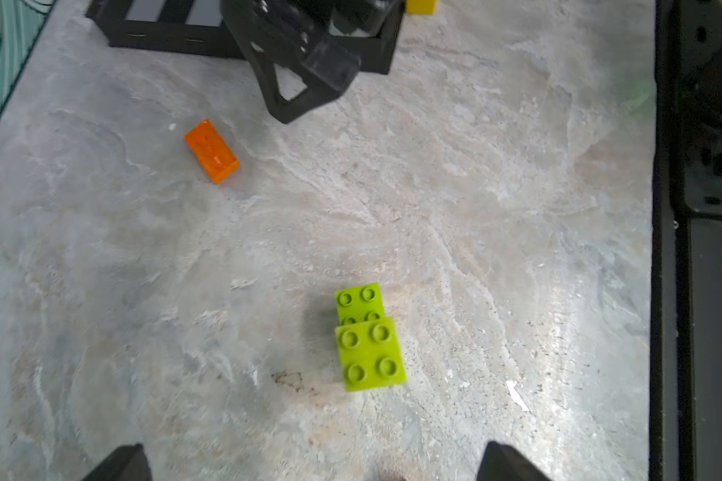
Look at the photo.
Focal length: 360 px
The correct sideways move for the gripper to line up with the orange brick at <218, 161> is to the left.
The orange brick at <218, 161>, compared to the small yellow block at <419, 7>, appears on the left side in the image.
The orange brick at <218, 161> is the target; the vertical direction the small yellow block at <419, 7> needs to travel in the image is down.
